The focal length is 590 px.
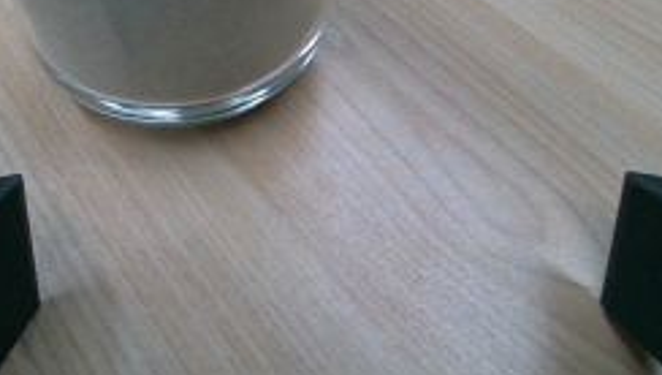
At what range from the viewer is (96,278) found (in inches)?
2.75

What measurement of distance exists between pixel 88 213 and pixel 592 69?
0.081m

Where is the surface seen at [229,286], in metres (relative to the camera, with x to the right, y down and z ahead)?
(-0.013, 0.012, 0.072)

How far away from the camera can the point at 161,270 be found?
0.235 feet

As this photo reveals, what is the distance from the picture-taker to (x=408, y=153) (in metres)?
0.086

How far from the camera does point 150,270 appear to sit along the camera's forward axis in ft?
0.234

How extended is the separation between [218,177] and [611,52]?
0.069 m

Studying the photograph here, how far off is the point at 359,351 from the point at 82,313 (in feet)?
0.107

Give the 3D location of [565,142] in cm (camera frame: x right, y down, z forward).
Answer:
(3.4, -0.7, 9.0)

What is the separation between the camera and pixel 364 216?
80mm

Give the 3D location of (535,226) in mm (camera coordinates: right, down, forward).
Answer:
(27, 5, 82)

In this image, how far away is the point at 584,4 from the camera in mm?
109

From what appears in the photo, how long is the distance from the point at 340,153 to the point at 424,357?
0.098 ft

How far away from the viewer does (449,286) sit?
0.075m

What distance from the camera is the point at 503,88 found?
95 millimetres

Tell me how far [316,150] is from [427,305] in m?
0.026

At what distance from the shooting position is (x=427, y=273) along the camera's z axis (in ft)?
0.249
